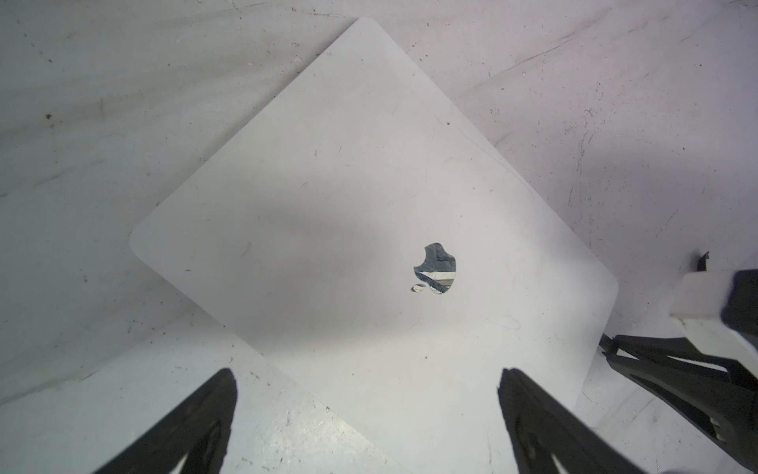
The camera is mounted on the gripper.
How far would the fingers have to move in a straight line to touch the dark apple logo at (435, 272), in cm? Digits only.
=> 10.3
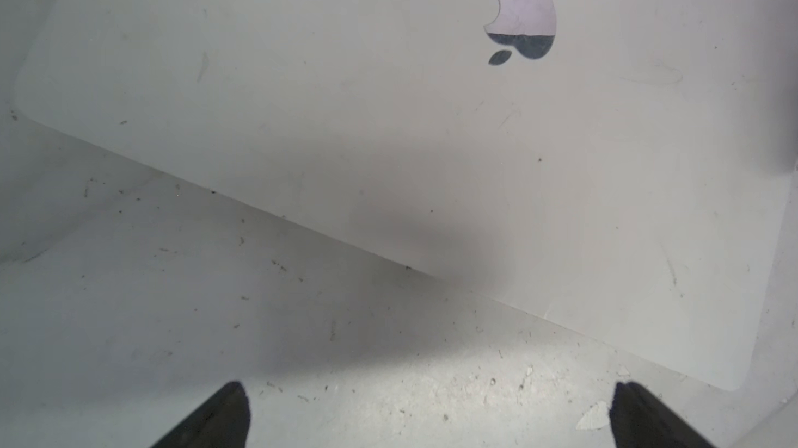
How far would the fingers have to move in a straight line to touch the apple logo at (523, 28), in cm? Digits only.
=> 13.4
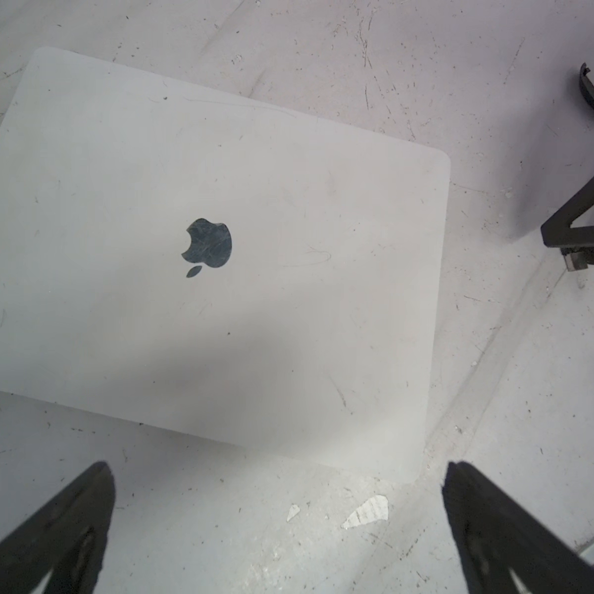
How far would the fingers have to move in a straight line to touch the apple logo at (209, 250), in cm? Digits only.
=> 14.7
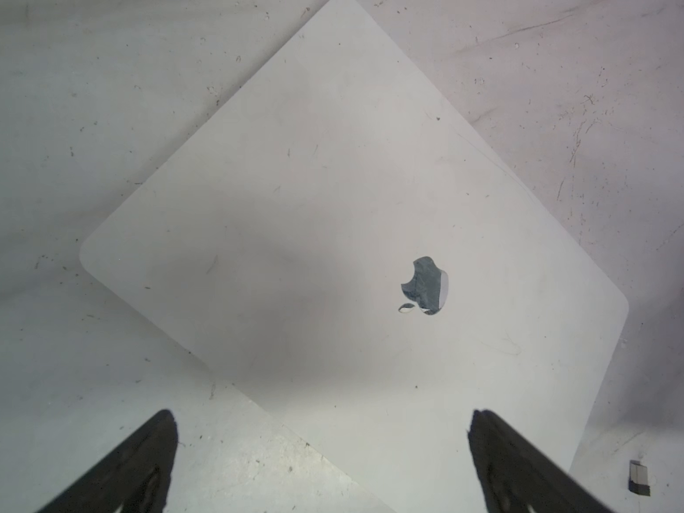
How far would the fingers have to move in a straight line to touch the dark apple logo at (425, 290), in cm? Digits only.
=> 10.9
